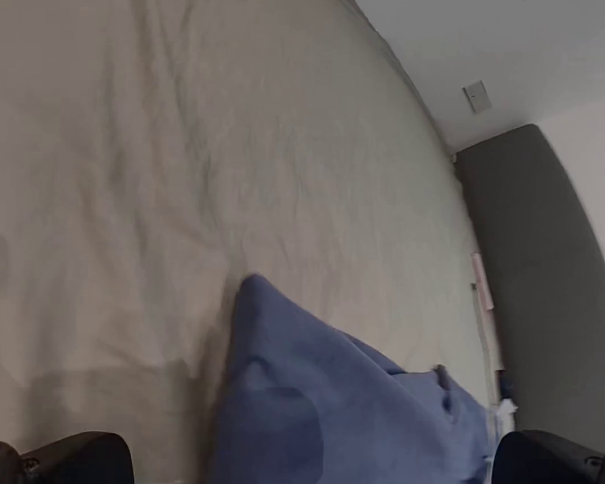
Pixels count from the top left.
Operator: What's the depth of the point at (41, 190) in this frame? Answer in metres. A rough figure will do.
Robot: around 0.09 metres
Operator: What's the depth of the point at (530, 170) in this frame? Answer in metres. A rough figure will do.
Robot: around 1.21 metres
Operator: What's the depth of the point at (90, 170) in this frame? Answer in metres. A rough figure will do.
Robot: around 0.11 metres
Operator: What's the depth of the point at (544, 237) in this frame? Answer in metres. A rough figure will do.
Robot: around 1.05 metres
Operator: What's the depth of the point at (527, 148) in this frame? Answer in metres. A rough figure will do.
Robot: around 1.26 metres
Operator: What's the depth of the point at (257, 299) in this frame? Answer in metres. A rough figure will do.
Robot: around 0.15 metres
